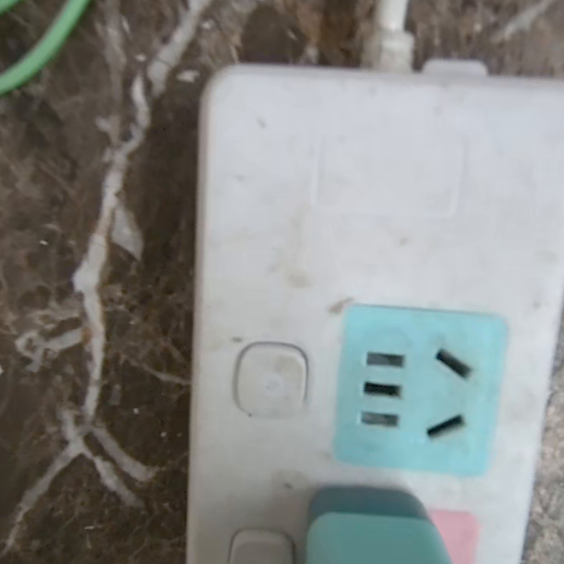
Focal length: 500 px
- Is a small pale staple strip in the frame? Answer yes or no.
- no
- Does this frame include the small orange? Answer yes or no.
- no
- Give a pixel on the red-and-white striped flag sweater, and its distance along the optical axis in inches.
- The camera can't see the red-and-white striped flag sweater from here.
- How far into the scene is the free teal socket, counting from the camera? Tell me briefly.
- Approximately 4.3 inches.
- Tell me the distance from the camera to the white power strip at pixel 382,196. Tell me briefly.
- Somewhere near 4.0 inches.
